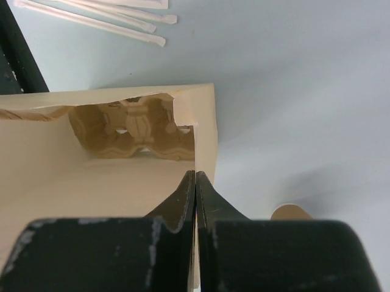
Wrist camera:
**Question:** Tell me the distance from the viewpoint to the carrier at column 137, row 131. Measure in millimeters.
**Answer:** About 373 millimeters from the camera.

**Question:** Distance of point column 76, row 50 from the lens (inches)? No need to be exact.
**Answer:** The camera is 15 inches from point column 76, row 50.

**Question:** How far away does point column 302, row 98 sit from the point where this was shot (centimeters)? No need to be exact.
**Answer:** Looks like 38 centimeters.

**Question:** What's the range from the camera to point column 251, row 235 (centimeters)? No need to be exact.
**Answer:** 3 centimeters from the camera.

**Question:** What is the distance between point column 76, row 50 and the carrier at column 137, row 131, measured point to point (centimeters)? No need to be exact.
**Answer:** The distance is about 16 centimeters.

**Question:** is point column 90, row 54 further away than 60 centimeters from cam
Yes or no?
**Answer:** No.

